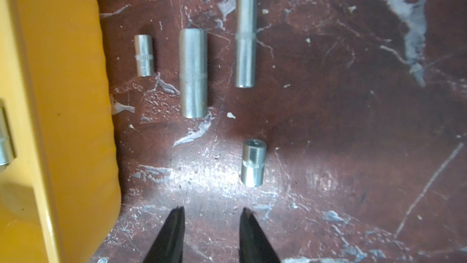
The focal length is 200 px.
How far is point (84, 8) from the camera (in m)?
0.12
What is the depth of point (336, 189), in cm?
12.4
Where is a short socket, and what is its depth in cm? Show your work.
Location: (253, 145)
Edge pixels: (241, 162), (264, 163)
Apparent span = √((264 - 241)² + (163 - 162)²) = 23 px
Real span ≈ 1.3 cm
Depth = focal length · real span / apparent span = 200 · 1.3 / 23 = 11.3 cm
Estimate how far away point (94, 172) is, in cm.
13.1
